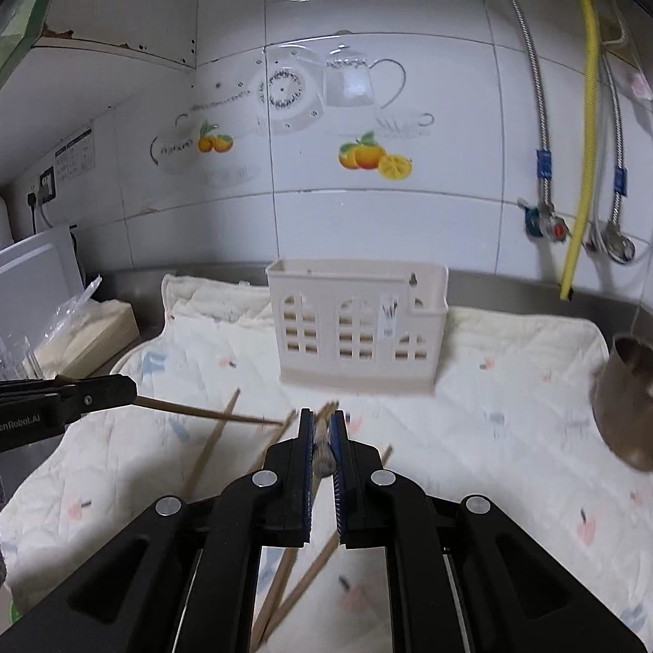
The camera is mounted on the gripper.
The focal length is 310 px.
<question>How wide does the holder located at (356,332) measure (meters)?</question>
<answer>0.186 meters</answer>
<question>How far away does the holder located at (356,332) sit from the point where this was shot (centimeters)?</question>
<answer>32.5 centimeters</answer>
